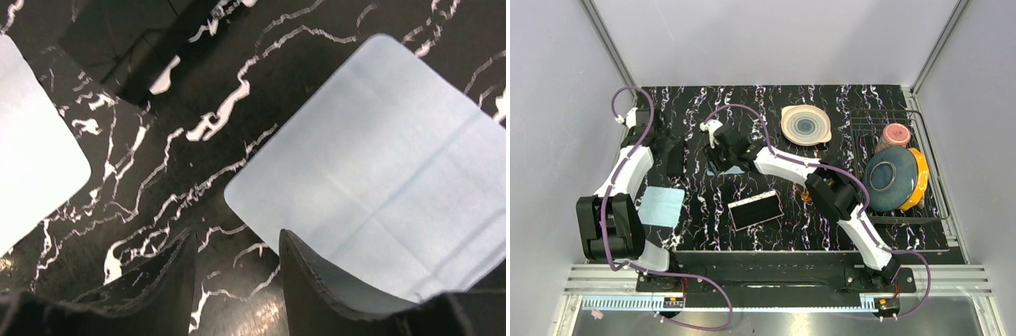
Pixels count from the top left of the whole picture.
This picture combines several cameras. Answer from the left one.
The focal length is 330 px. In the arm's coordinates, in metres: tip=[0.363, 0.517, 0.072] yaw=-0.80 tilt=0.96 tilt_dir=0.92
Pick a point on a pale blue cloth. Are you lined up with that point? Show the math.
Pale blue cloth: pixel (380, 170)
Spot straight below the gripper: (258, 227)
Error right in the image ≈ 0.072 m
Error up in the image ≈ 0.033 m
Image right, in the arm's axes = (cos(yaw), sin(yaw)) = (cos(-0.80), sin(-0.80)) = (0.697, -0.717)
Image up, in the arm's axes = (-sin(yaw), cos(yaw)) = (0.717, 0.697)
Move = error right * image right + error up * image up = 0.072 * (0.697, -0.717) + 0.033 * (0.717, 0.697) = (0.074, -0.029) m
Goal = tip + move = (0.363, 0.517) + (0.074, -0.029) = (0.437, 0.488) m
Length of the move = sqrt(0.074^2 + (-0.029)^2) = 0.079 m
Lined up (within 0.02 m)? 0.079 >= 0.02, so no
